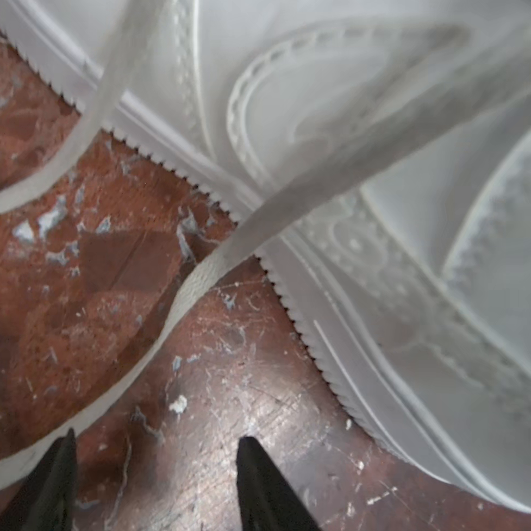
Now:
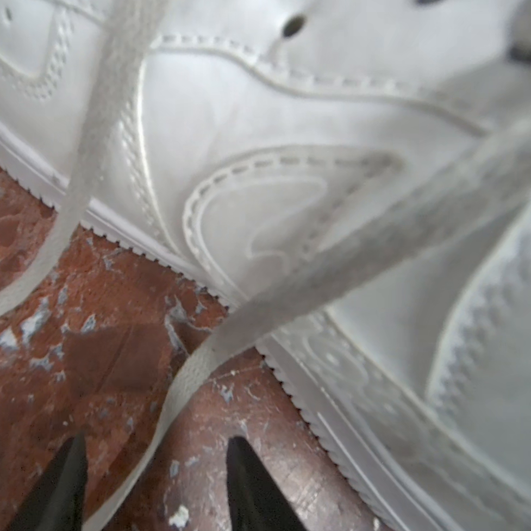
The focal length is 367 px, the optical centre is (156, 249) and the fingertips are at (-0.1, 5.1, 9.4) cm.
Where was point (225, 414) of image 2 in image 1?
[226, 320]
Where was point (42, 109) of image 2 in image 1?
out of view
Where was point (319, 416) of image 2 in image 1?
[314, 323]
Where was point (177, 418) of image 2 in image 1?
[182, 319]
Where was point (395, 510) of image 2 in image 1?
[371, 406]
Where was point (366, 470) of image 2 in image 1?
[350, 370]
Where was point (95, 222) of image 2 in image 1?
[120, 120]
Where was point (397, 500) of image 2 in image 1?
[375, 396]
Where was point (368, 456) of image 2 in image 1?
[356, 354]
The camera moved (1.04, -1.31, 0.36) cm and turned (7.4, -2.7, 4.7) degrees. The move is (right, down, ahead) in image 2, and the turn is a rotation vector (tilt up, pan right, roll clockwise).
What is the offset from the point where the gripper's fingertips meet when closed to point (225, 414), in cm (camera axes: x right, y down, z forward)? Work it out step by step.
Same point in image 1: (226, 320)
Lens distortion: small, but non-square pixels can throw off triangulation
Depth ≈ 12.0 cm
Right of the camera ≈ 2.3 cm
Down from the camera ≈ 5.1 cm
Offset = (right, down, depth) − fingertips = (2.3, 5.1, 12.0) − (-0.1, 5.1, 9.4) = (2.4, 0.0, 2.6) cm
Would closing now pinch that exact spot? no
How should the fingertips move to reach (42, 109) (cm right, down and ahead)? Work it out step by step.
Same point in image 1: out of view, so can't triangulate
Depth ≈ 8.3 cm
Right of the camera ≈ -2.6 cm
Down from the camera ≈ -3.0 cm
Offset = (right, down, depth) − fingertips = (-2.6, -3.0, 8.3) − (-0.1, 5.1, 9.4) = (-2.5, -8.1, -1.1) cm
Would closing now pinch that exact spot? no
